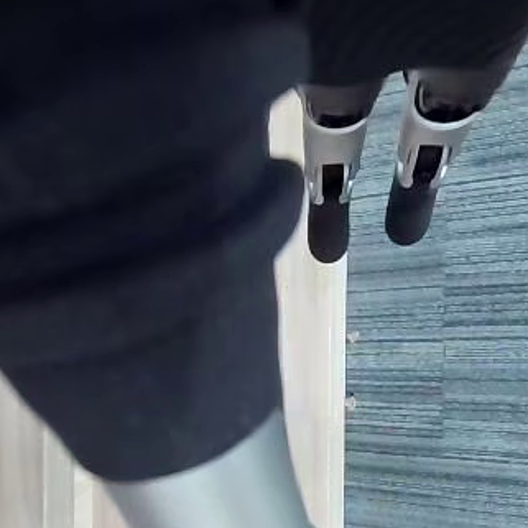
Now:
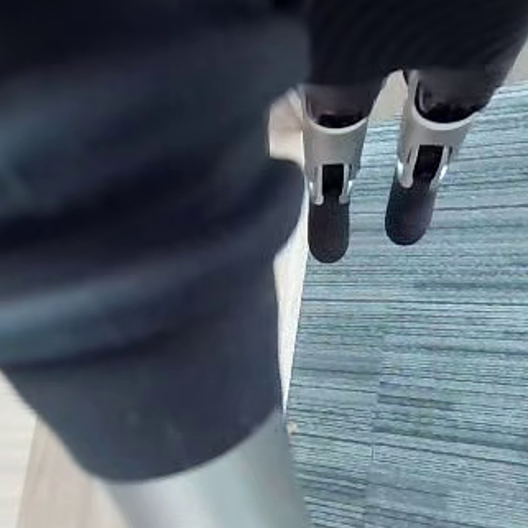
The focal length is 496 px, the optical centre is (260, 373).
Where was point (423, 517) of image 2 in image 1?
[505, 405]
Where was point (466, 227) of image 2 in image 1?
[526, 88]
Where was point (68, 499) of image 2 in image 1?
hidden
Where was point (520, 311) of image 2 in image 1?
out of view
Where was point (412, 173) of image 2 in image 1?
on the gripper
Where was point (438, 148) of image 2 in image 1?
on the gripper
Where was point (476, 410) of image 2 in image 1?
out of view
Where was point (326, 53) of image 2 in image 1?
on the gripper
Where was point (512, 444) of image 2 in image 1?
out of view
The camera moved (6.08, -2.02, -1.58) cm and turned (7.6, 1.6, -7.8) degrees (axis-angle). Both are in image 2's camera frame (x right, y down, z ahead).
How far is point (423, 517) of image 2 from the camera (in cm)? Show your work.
Match in image 1: (505, 405)
Lens distortion: small
With the camera's turn undone = (505, 405) rotated by (-7.6, -1.6, 7.8) degrees = (482, 504)
Disparity in x = 482 − 423 = 59 px
Pixels from centre = 482 − 260 = 222 px
Depth = (focal length × move right − pixels from centre × move ahead) ÷ disparity = (496 × 6.08 − 222 × (-1.58)) ÷ 59 = (3015.68 − (-350.76)) ÷ 59 = 3366.44 ÷ 59 = 57.1 cm
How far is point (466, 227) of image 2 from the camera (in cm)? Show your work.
Match in image 1: (526, 88)
Lens distortion: small
With the camera's turn undone = (526, 88) rotated by (-7.6, -1.6, 7.8) degrees = (523, 207)
Disparity in x = 523 − 466 = 57 px
Pixels from centre = 523 − 260 = 263 px
Depth = (focal length × move right − pixels from centre × move ahead) ÷ disparity = (496 × 6.08 − 263 × (-1.58)) ÷ 57 = (3015.68 − (-415.54)) ÷ 57 = 3431.22 ÷ 57 = 60.2 cm
